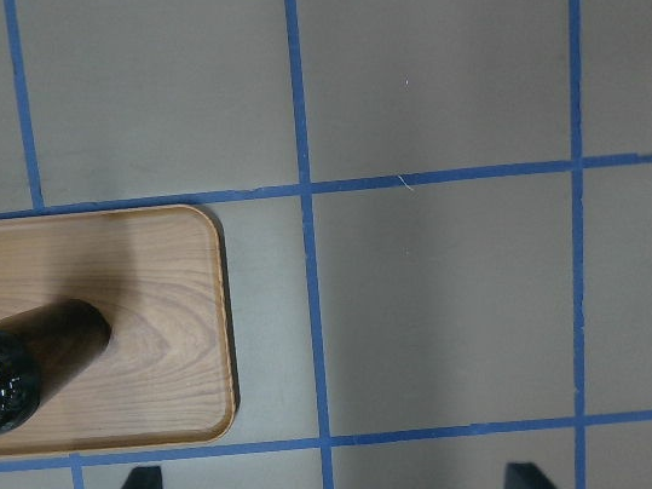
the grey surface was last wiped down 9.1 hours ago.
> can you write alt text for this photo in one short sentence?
a dark, shiny cylinder lies on a wood-look tray on a grey surface marked with a grid of blue lines.
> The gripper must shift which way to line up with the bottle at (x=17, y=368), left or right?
left
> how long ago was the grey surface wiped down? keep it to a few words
9.1 hours ago
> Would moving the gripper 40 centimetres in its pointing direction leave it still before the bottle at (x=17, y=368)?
no
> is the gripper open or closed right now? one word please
open
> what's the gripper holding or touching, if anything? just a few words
nothing at all
